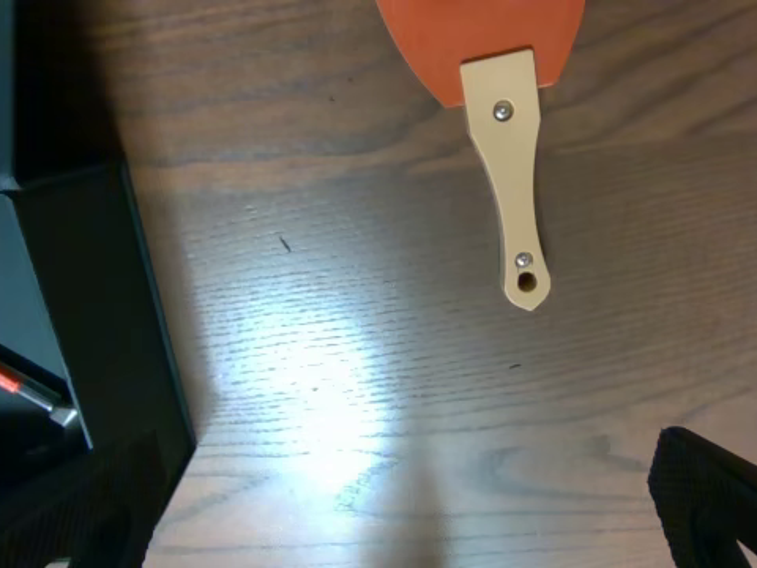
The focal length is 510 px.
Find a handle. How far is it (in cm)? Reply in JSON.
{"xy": [497, 78], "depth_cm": 23.2}
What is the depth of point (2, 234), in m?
0.269
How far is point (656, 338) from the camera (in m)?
0.301
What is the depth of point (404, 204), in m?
0.270
